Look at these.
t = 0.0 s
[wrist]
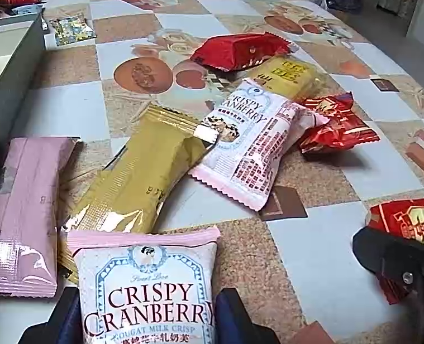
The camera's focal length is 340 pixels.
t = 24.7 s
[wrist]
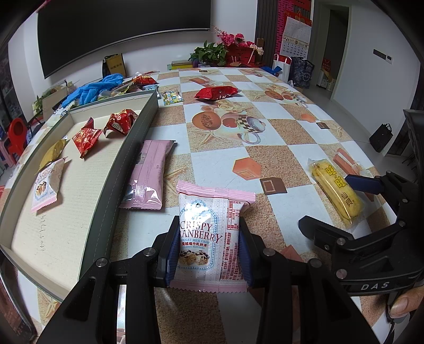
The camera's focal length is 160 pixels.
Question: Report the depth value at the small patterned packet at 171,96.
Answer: The small patterned packet at 171,96 sits about 0.27 meters away.

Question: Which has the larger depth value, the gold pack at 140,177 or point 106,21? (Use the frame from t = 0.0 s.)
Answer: Point 106,21 is further away.

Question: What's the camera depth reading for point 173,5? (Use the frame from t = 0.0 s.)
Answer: Roughly 0.35 meters from the viewpoint.

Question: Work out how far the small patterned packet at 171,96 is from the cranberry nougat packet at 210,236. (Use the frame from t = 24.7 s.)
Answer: approx 0.26 meters

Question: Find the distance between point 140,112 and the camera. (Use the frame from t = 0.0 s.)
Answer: It's about 0.20 meters away.

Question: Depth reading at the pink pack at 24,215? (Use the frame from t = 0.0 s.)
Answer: 0.12 meters or so.

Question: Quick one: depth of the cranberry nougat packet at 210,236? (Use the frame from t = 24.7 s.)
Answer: Maybe 0.10 meters.

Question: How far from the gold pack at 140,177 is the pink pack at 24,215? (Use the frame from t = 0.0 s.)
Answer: About 0.05 meters apart.

